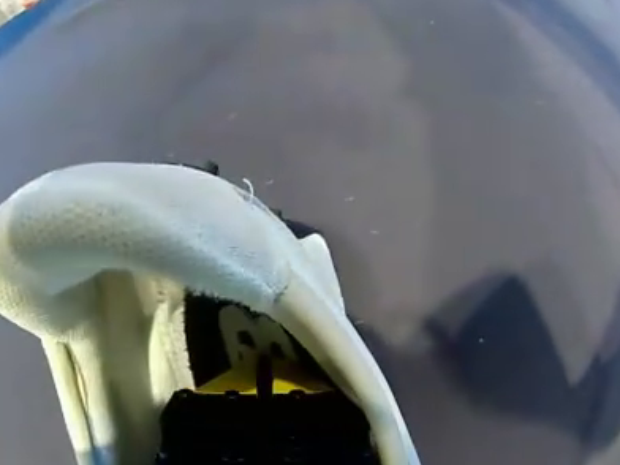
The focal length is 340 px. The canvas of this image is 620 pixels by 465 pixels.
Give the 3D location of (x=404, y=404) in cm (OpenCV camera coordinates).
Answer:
(4.5, 7.8, 13.6)

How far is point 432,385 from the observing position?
138 millimetres

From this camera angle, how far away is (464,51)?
0.583ft

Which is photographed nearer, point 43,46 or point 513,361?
point 513,361

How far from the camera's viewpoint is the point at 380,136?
0.162 m

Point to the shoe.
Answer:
[133,239]

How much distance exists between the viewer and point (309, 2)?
0.181m

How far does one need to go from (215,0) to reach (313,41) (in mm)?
79

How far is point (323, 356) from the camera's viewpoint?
8.2cm

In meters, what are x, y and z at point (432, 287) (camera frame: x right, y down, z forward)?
(0.057, 0.025, 0.147)

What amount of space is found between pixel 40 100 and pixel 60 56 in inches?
1.61

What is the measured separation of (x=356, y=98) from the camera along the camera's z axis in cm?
16.6

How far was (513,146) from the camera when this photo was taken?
0.540 feet

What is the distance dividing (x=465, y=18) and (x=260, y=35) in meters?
0.148

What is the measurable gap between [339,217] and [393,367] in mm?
73

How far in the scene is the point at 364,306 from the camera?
0.475 ft

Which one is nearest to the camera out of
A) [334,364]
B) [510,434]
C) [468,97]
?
[334,364]

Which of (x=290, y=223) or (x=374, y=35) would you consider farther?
(x=374, y=35)
